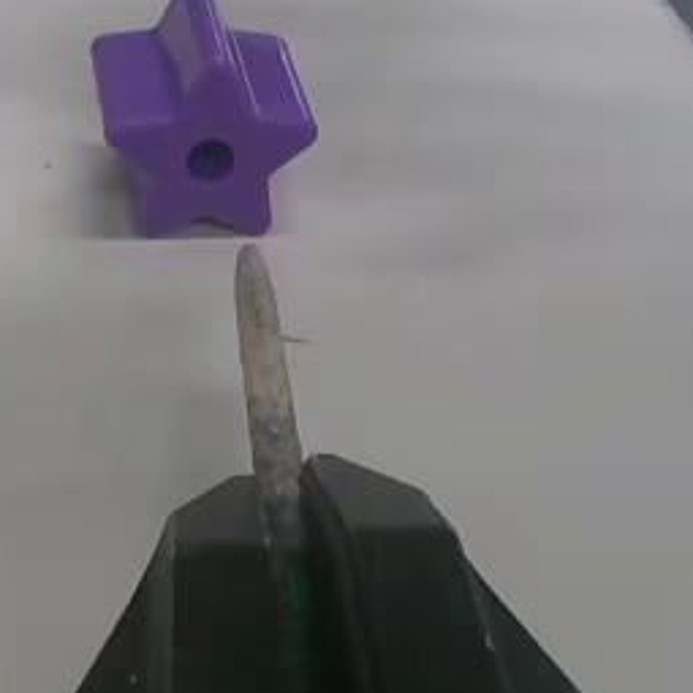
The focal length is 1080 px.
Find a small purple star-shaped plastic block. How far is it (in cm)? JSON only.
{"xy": [202, 110], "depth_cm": 16.0}
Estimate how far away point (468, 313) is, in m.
0.164
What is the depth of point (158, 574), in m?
0.077
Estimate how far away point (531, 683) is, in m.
0.068
